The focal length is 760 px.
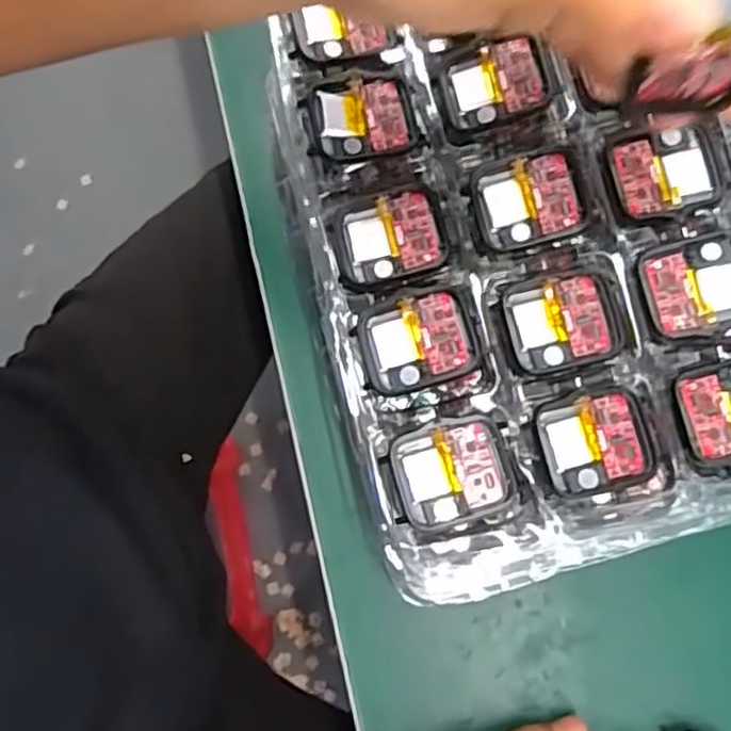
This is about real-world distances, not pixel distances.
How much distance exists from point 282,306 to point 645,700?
0.256m

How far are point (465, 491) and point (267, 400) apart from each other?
858mm

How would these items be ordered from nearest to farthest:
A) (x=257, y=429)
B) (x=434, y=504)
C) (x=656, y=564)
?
(x=434, y=504) → (x=656, y=564) → (x=257, y=429)

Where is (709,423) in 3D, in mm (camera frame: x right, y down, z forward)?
(130, 22, 287)

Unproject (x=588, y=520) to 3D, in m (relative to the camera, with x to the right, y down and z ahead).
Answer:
(0.089, 0.062, 0.302)

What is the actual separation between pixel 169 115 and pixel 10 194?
0.913ft

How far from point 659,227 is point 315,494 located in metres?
0.199

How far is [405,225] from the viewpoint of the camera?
30.7cm

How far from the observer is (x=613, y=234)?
0.988ft

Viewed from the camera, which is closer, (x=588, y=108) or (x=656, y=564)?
(x=588, y=108)

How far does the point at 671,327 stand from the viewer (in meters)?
0.295

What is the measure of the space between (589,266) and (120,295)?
419 millimetres

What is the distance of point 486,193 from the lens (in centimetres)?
30.5

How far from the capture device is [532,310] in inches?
11.65

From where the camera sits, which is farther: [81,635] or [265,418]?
[265,418]

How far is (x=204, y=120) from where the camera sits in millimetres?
1148

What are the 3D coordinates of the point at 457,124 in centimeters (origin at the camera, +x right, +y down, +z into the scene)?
(3.8, -10.1, 31.7)

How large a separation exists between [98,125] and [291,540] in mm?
689

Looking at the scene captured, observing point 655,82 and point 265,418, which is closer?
point 655,82

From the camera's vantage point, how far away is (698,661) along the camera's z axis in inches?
13.53

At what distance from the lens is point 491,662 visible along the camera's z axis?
356 millimetres

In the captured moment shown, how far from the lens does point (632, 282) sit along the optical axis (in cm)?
30.3

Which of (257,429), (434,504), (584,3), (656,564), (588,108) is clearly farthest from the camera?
(257,429)
